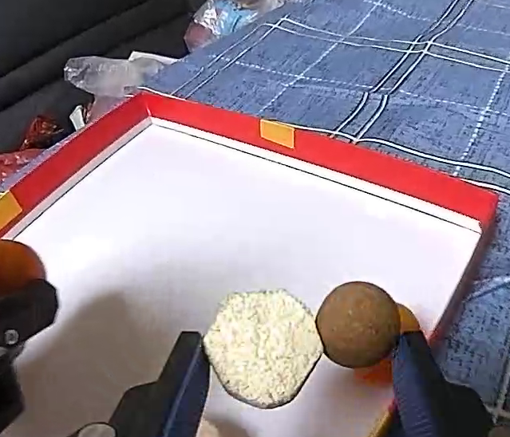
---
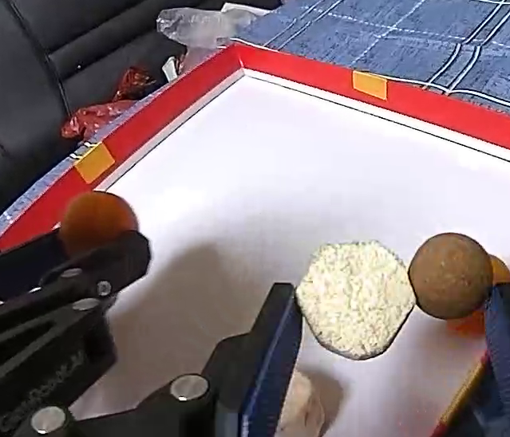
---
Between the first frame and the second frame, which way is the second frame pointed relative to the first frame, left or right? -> left
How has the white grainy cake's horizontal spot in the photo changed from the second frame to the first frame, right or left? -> left
